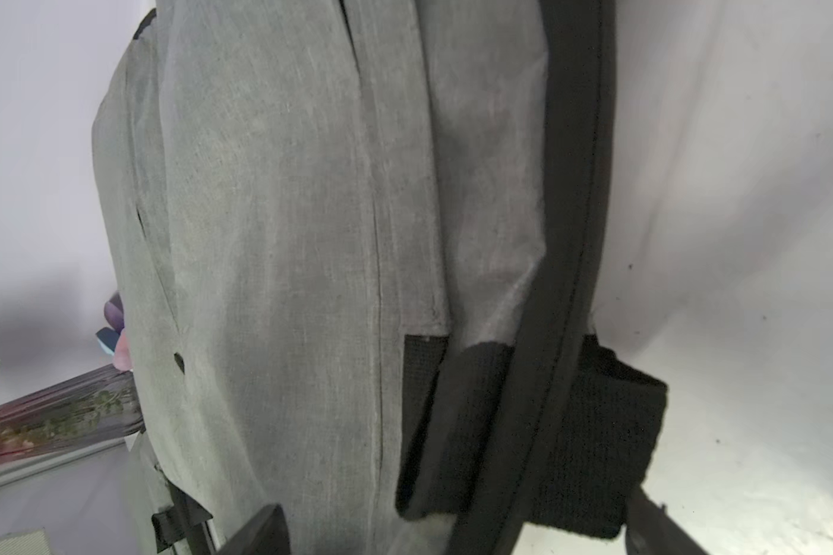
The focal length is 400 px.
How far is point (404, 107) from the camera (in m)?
0.111
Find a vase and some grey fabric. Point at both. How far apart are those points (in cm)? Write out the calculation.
Vase: pixel (84, 412), depth ≈ 56.1 cm
Grey fabric: pixel (318, 172), depth ≈ 13.6 cm
Gap in the image plane ≈ 50.8 cm
Depth gap = 56.1 − 13.6 = 42.5 cm
Distance = √(gap in the image plane² + depth gap²) = √(50.8² + 42.5²) = 66.2 cm
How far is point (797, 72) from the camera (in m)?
0.102
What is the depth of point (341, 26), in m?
0.124
